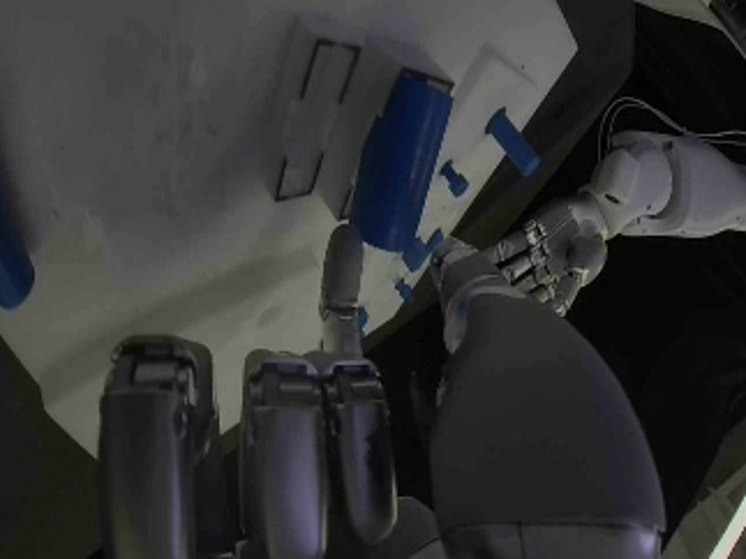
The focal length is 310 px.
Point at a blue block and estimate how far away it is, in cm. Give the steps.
Position in the image: (403, 160)
Opposite edges: (364, 152), (436, 170)
Size in pixels = sqrt((436 - 364)^2 + (170 - 152)^2) = 74 px
Physical size ≈ 3.0 cm
Depth = focal length * physical size / size in pixels = 310 * 3.0 / 74 = 12.6 cm
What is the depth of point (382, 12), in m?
0.094
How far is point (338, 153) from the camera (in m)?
0.119
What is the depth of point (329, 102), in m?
0.097
